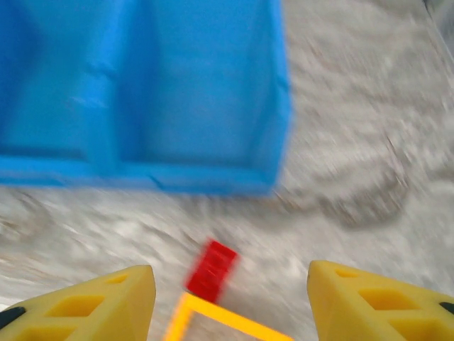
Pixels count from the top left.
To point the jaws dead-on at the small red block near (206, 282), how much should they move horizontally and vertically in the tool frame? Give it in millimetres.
left: 20 mm, down: 118 mm

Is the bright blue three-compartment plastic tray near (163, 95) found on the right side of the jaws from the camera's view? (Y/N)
N

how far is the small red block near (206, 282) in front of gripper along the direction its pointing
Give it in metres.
0.107 m

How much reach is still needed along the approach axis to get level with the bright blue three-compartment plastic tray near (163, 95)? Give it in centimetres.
28.1 cm

